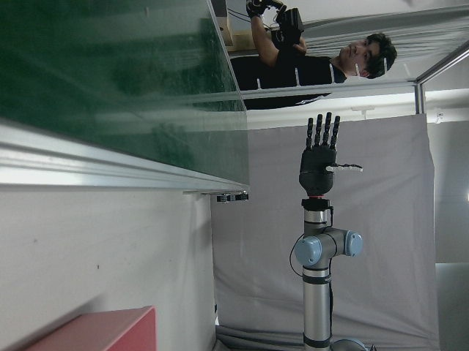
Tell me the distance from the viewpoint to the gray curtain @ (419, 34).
Roughly 92.8 inches.
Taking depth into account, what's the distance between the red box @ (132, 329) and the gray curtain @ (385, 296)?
I'd say 49.4 inches.
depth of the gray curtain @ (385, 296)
Approximately 56.0 inches.
